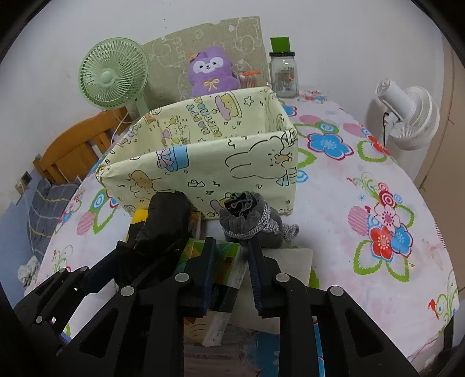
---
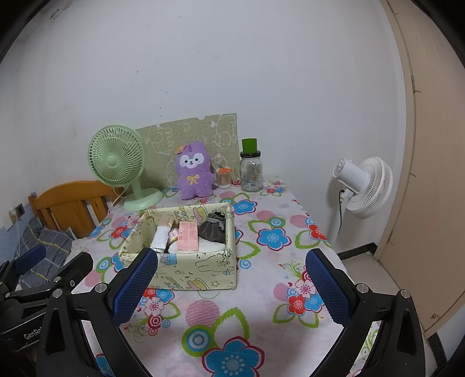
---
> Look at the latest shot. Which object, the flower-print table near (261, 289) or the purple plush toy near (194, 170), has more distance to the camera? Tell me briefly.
It would be the purple plush toy.
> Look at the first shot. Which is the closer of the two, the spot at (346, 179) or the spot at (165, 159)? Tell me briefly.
The spot at (165, 159) is closer to the camera.
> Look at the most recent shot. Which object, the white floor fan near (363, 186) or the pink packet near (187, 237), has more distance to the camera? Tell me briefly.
The white floor fan, by depth.
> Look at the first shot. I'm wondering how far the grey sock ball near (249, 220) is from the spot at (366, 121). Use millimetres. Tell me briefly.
814 mm
